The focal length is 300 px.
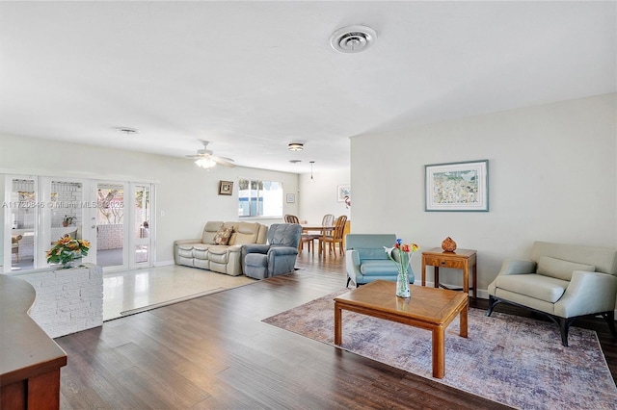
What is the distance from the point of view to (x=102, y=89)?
302 cm

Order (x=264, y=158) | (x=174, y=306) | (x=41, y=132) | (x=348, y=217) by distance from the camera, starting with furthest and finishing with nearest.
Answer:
(x=348, y=217)
(x=264, y=158)
(x=41, y=132)
(x=174, y=306)

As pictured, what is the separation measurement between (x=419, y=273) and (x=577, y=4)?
3545 millimetres

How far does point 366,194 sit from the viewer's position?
5.02 meters

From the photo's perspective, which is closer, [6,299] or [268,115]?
[6,299]

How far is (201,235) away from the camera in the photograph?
7.31 meters

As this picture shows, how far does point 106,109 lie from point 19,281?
272cm

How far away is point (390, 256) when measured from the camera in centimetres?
295

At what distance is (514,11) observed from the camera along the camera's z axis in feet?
6.21

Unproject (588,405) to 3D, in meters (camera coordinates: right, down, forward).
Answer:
(1.71, 1.23, 1.85)

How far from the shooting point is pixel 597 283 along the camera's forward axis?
277 centimetres

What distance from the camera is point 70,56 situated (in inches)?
94.0

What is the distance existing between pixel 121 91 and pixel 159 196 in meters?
3.81

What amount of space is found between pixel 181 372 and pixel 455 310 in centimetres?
215

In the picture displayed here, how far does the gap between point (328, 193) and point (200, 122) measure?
5.67 meters

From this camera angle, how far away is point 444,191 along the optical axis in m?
4.29

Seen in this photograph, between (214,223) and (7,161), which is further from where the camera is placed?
(214,223)

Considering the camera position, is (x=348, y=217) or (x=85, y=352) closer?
(x=85, y=352)

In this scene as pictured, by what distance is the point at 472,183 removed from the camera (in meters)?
4.09

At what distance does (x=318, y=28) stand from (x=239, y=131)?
9.45 feet

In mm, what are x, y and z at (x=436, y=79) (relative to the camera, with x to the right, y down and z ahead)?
(1209, -1191, 2877)

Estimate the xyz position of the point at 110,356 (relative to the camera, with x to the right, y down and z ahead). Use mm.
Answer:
(-1612, 1236, 2473)

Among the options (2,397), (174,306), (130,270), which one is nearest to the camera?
(2,397)
